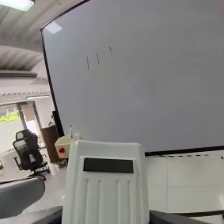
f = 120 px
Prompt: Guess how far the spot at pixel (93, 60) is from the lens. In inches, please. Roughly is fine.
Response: 24 in

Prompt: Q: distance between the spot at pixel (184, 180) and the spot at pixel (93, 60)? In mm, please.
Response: 1927 mm

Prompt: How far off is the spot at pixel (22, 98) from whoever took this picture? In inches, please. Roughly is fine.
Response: 148 in

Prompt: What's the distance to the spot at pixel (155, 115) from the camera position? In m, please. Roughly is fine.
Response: 0.52 m

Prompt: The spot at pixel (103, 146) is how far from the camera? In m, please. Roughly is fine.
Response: 0.08 m

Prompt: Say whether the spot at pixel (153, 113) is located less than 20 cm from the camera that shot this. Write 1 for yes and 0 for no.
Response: 0

